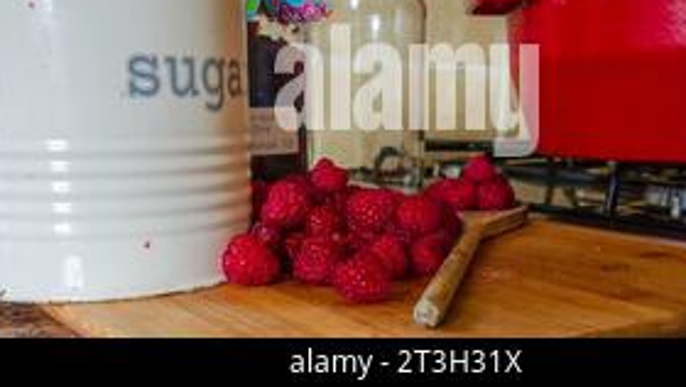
Give me the depth of the wooden spoon. Answer in a sentence.
It's roughly 45.6cm from the lens.
Judging from the image, how far is the white ceramic sugar canister at pixel (91, 89) from the pile of raspberries at pixel (356, 229)? Tell me briefly.
Roughly 13.9cm.
